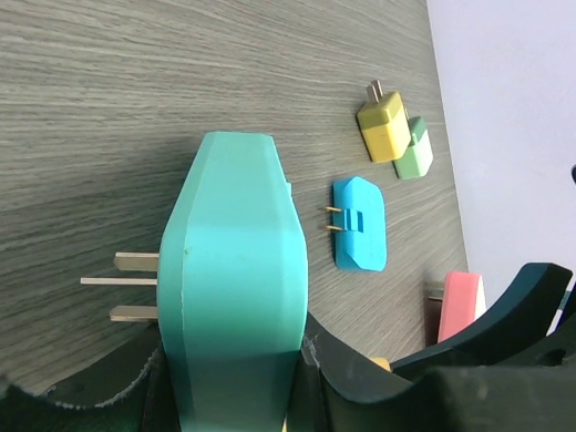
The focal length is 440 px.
Question: Suppose a robot drags the green adapter seen at [414, 150] a little to the left. Relative to the image, is that toward the centre or away from the centre?
1) toward the centre
2) away from the centre
Answer: 1) toward the centre

Question: If the picture were rotated 90 degrees to the right, would the pink adapter seen at [461, 300] sit above or below the blue adapter seen at [360, 224]?
1) above
2) below
Answer: 2) below

Question: If this image were projected onto a thin translucent screen, which side of the pink adapter seen at [461, 300] would the blue adapter seen at [360, 224] seem to be on, right or left, to someone standing behind the screen?
1) left
2) right
Answer: 2) right

Question: To keep a napkin apart from the green adapter seen at [414, 150], which side of the photo, right or left, should it be placed on?
1) right
2) left
Answer: 2) left

